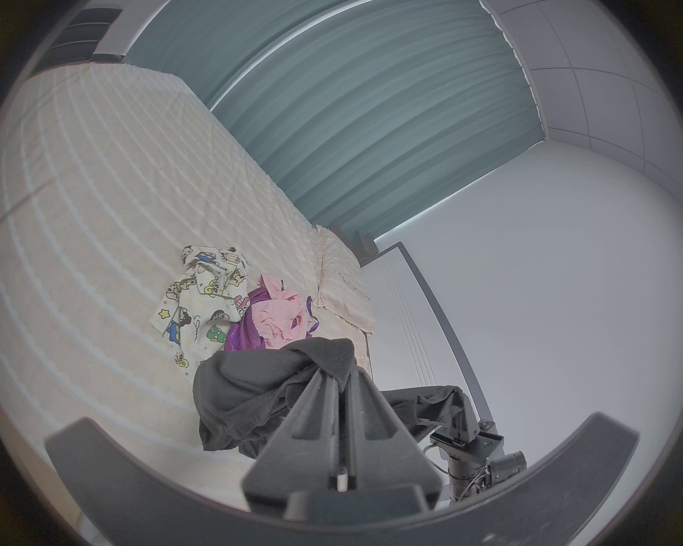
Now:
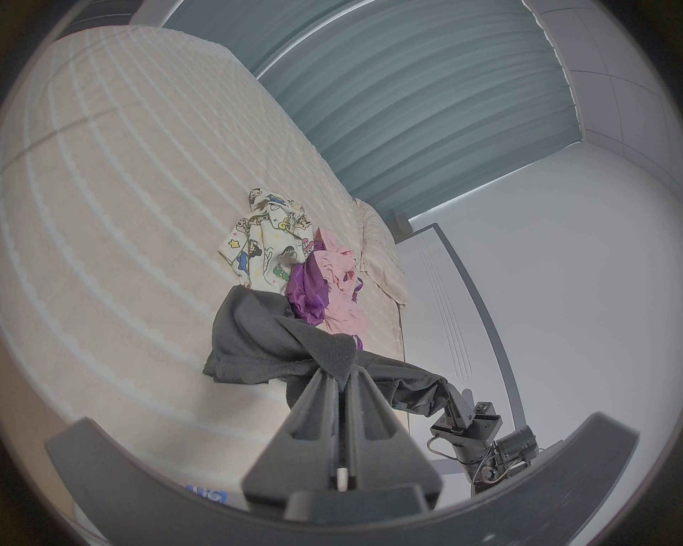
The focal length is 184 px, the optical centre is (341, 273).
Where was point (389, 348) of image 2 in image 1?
hidden
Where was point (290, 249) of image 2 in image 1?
[219, 312]
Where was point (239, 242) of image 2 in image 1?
[169, 311]
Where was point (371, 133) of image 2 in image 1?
[328, 157]
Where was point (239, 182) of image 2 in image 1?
[172, 240]
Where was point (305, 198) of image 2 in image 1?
[251, 240]
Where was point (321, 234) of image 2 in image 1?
[264, 281]
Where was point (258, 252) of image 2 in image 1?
[188, 319]
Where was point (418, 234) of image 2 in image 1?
[383, 255]
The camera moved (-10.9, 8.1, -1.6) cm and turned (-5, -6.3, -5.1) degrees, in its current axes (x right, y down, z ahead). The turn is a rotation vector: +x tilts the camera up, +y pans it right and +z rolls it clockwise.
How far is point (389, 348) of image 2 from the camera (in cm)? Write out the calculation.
Same point in image 1: hidden, so can't triangulate
Depth by eye ≈ 77.2 cm
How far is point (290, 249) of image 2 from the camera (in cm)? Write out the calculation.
Same point in image 1: (219, 312)
Lens distortion: too large to triangulate
Depth by eye ≈ 37.7 cm
